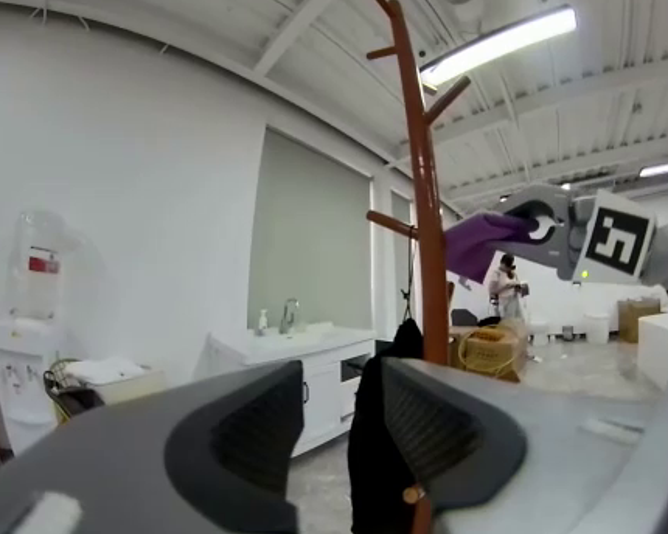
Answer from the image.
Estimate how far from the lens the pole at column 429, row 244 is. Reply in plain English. Somewhere near 0.27 m.
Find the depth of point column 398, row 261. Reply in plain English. 2.90 m.
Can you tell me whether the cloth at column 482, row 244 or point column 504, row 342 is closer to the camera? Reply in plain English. That would be the cloth at column 482, row 244.
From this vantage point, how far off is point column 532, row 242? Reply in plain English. Approximately 0.22 m.
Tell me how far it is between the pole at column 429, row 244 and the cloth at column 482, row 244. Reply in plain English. It's about 0.08 m.
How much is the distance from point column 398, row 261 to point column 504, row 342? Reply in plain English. About 1.56 m apart.
